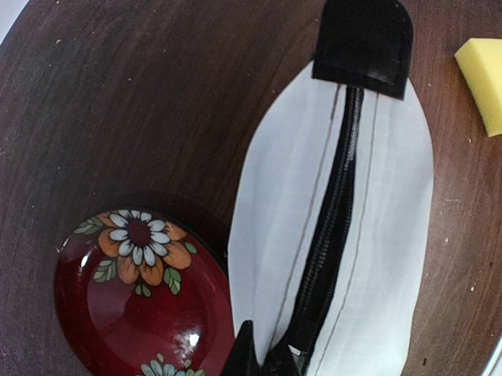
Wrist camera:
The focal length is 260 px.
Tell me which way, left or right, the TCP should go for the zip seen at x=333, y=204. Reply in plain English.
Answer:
Aligning the TCP with the zip seen at x=333, y=204 requires a shift to the right.
